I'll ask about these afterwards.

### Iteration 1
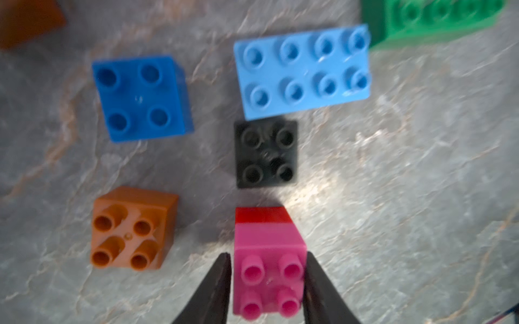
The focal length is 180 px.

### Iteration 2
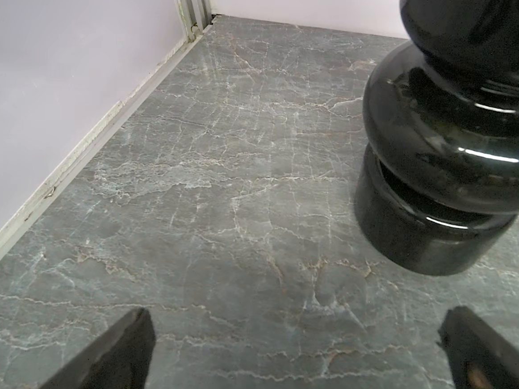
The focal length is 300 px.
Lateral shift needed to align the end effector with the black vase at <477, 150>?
78 millimeters to the right
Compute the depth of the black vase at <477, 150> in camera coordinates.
126 millimeters
